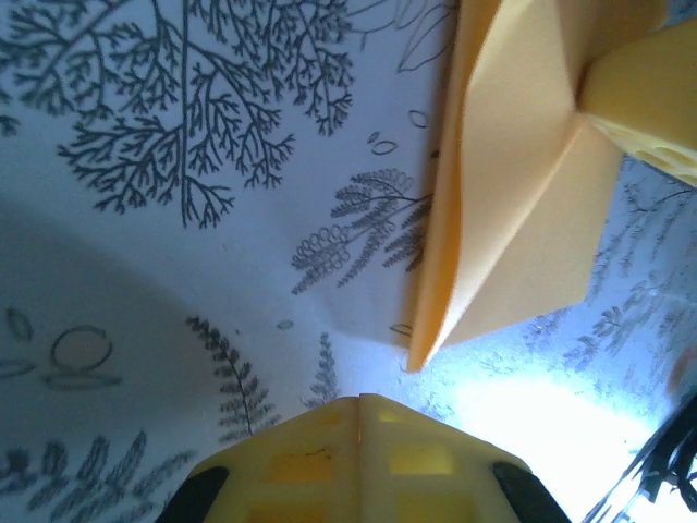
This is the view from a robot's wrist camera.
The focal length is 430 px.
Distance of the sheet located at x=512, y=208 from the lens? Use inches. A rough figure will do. 4 inches.
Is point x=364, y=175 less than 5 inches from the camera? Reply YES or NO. YES.
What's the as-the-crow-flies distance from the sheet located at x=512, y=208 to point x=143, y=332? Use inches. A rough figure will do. 4 inches.
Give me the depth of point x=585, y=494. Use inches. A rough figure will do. 10 inches.
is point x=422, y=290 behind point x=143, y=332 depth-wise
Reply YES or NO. YES.
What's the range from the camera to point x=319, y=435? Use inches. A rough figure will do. 3 inches.
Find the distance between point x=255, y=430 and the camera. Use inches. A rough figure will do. 3 inches.
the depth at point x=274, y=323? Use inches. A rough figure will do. 3 inches.
